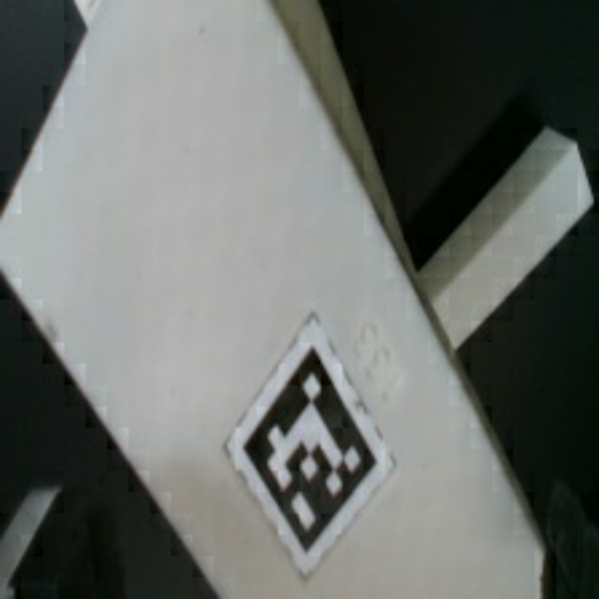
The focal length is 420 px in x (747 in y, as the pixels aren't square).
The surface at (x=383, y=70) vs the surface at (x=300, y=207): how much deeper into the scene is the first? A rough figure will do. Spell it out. one hundred fifty-seven millimetres
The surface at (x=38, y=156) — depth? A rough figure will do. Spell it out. seventy-six millimetres
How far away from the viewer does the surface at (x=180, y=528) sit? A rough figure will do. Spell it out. ninety millimetres
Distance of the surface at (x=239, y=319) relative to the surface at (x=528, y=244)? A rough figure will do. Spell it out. one hundred ninety-two millimetres
